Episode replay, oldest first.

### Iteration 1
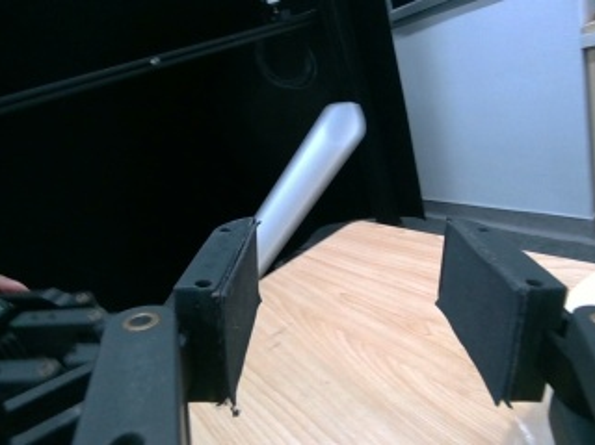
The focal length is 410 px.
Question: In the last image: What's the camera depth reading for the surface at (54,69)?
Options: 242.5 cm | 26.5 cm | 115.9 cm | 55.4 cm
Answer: 115.9 cm


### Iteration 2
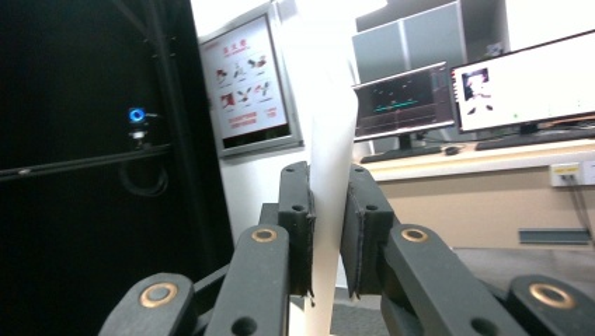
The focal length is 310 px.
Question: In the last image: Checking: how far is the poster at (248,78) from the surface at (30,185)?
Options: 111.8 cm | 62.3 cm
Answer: 111.8 cm

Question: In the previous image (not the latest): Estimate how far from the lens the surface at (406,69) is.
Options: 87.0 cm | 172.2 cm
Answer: 172.2 cm

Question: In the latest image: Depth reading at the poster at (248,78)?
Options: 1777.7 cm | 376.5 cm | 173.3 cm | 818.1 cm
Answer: 173.3 cm

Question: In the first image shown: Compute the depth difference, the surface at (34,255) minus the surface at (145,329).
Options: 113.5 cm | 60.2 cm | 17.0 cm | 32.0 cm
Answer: 113.5 cm

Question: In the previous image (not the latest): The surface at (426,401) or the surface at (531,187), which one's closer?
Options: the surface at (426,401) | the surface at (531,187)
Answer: the surface at (426,401)

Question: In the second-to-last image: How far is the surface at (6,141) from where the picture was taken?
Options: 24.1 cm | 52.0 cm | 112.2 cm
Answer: 112.2 cm

